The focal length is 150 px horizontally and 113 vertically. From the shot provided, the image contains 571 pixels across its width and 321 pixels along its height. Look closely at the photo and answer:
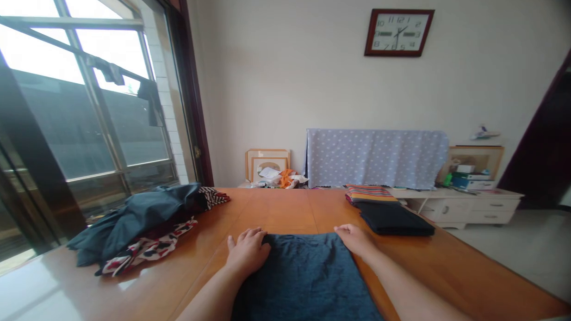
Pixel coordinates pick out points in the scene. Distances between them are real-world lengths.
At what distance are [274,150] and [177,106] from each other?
0.940 m

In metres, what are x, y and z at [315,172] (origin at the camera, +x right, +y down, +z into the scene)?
(0.293, 0.161, 1.414)

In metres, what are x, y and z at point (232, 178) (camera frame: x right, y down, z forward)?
(-0.595, 0.272, 1.664)

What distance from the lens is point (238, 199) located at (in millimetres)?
749

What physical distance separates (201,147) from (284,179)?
0.859 m

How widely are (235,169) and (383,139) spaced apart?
155.3 cm

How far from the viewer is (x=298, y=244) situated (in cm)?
40.5

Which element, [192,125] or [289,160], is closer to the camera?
[192,125]

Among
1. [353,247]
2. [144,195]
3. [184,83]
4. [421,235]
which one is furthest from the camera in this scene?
[184,83]

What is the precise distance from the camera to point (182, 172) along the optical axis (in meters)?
1.475

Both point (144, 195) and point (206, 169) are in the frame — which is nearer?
point (144, 195)

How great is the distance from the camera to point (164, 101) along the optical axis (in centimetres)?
130.4

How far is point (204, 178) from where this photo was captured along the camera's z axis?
4.978 feet

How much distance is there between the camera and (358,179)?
4.778 ft

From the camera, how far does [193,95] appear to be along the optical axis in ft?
4.123

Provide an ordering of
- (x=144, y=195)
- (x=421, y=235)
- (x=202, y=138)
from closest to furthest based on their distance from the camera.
(x=421, y=235) < (x=144, y=195) < (x=202, y=138)

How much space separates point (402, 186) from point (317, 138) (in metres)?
1.120

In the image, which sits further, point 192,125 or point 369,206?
point 192,125

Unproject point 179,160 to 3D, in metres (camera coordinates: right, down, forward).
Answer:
(-1.027, 0.006, 1.467)

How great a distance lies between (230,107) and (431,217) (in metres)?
2.645

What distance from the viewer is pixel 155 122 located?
2271 millimetres

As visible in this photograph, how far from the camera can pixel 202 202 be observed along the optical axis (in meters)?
0.633

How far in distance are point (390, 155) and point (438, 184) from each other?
88.2cm
